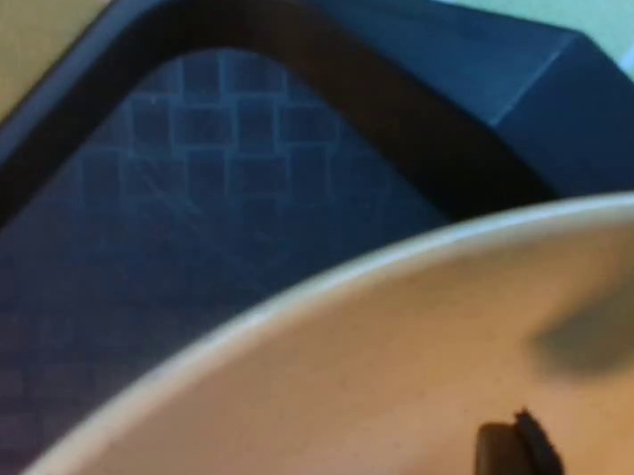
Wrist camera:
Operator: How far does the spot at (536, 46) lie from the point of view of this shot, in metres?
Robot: 0.152
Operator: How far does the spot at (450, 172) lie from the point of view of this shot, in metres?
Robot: 0.163
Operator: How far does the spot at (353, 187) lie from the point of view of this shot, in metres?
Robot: 0.175
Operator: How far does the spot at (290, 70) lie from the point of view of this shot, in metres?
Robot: 0.173
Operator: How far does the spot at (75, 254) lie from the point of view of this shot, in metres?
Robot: 0.175
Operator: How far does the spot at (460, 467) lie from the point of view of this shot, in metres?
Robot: 0.149
